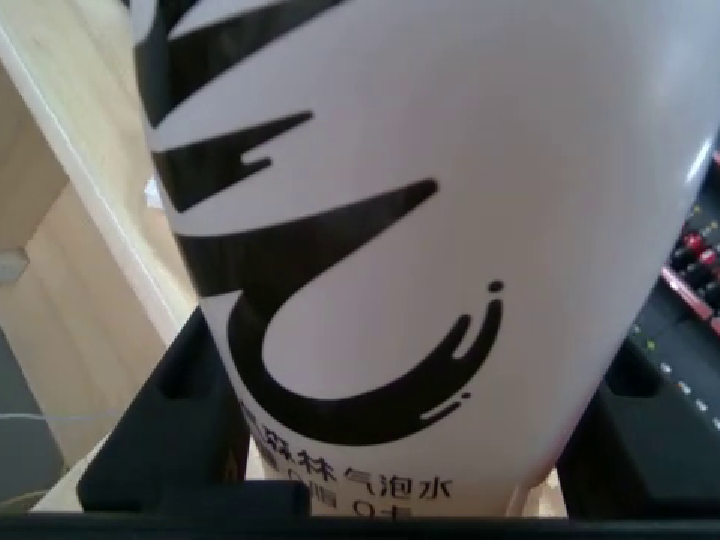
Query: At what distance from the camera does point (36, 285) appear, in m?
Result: 1.316m from the camera.
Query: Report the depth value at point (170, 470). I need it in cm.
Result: Depth: 6.8cm.
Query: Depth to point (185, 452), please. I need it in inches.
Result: 2.8in.
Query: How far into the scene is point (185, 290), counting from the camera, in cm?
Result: I'd estimate 36.7cm.
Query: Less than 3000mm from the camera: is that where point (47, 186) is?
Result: Yes.
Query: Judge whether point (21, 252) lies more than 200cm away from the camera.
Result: No.
